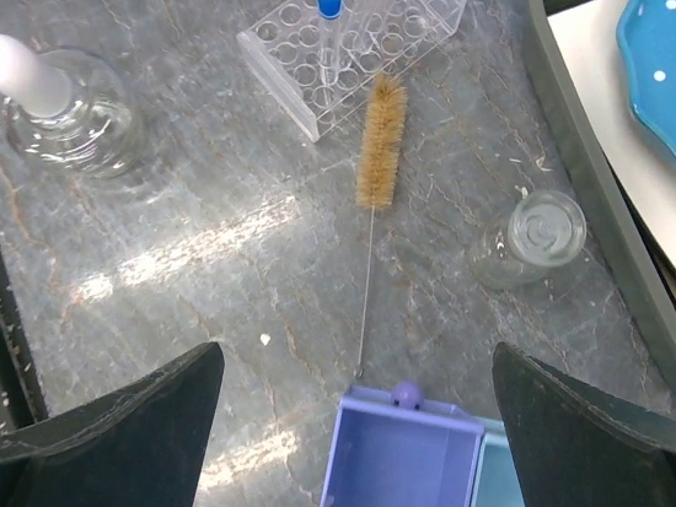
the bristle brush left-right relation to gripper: Right.
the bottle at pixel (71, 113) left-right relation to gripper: Left.
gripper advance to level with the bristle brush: 21.0 cm.
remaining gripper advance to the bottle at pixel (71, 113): 17.2 cm.
